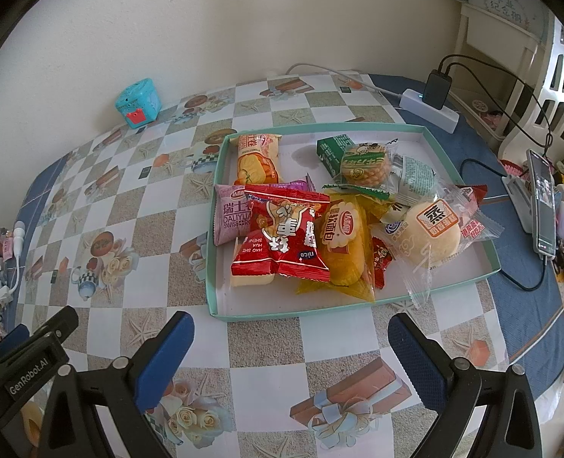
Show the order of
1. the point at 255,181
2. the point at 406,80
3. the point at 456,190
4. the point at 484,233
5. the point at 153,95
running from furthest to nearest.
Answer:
the point at 406,80
the point at 153,95
the point at 255,181
the point at 456,190
the point at 484,233

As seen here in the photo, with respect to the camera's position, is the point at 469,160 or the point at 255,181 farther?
the point at 469,160

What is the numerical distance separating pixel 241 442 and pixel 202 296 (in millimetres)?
147

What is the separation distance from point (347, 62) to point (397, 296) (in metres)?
0.506

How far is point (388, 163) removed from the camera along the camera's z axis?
0.665ft

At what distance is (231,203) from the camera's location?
0.710ft

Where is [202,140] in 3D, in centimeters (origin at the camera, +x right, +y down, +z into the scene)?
(-12.7, -14.3, 34.2)

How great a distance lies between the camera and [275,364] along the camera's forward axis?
17.5 centimetres

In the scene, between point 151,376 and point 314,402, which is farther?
point 314,402

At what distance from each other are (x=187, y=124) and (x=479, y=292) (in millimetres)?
509

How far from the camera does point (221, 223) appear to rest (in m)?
0.219

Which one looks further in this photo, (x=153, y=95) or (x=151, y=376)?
(x=153, y=95)

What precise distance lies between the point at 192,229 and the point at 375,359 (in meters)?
0.233

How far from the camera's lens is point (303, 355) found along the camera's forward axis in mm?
177

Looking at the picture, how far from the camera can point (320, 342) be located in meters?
0.182

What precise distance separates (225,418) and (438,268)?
0.251m

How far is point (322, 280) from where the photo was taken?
0.166 m

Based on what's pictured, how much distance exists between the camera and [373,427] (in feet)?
0.429

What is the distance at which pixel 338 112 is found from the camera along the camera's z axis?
348 mm

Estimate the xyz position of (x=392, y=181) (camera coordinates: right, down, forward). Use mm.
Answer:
(109, -48, 210)

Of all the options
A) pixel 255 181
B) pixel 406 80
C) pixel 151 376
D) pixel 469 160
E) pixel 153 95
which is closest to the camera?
pixel 151 376

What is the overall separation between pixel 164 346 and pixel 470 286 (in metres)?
0.274

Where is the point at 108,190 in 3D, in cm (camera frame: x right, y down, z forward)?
(-29.9, -7.2, 31.9)
